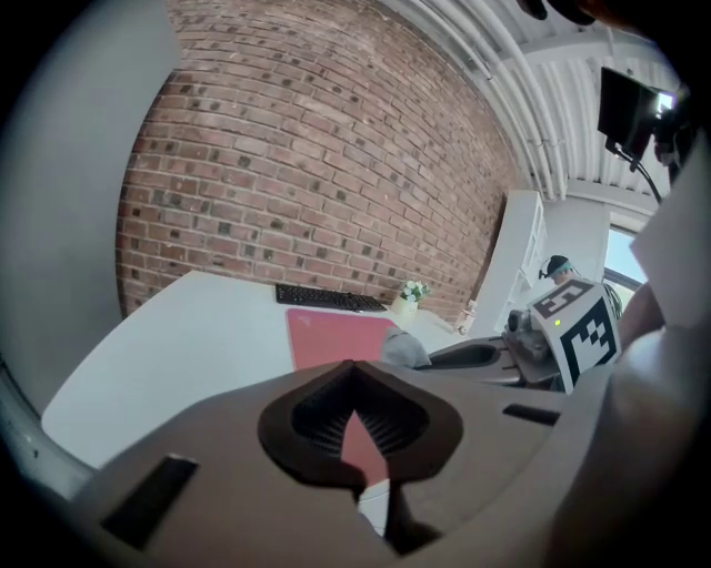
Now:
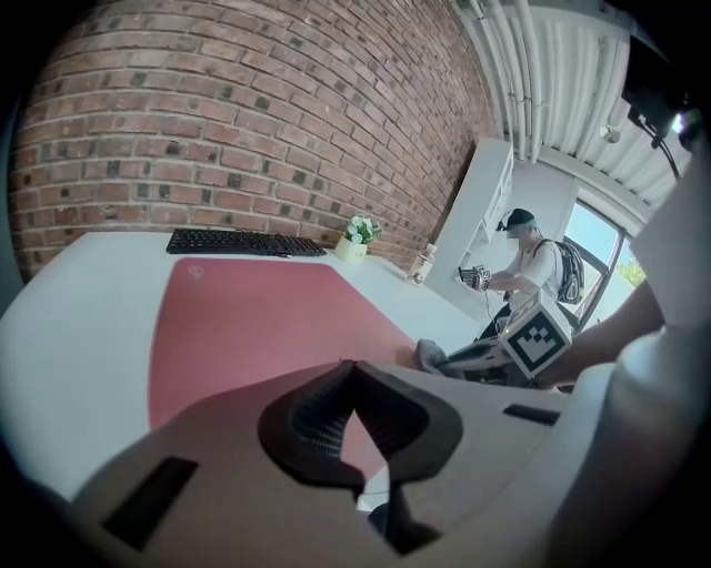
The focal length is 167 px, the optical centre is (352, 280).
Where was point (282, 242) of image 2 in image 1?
[354, 300]
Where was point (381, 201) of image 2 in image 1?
[428, 263]
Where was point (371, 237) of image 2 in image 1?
[421, 296]
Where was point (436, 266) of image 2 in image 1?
[478, 320]
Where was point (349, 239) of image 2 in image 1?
[404, 298]
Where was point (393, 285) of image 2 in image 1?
[441, 337]
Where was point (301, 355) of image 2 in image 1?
hidden
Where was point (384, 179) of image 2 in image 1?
[430, 245]
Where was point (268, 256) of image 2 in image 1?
[347, 311]
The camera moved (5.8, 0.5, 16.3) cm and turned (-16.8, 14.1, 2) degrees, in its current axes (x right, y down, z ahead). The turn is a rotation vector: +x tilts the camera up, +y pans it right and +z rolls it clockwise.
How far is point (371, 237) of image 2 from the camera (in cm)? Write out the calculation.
In image 1: (421, 296)
Lens distortion: small
Without the rotation = (421, 296) rotated by (16.8, -14.1, -2) degrees = (377, 245)
Shift in y = 245 - 237 = 8 px, too small to triangulate
Depth: about 63.0 cm
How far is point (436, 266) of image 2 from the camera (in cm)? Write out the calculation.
In image 1: (478, 320)
Lens distortion: too large to triangulate
Depth: about 124.3 cm
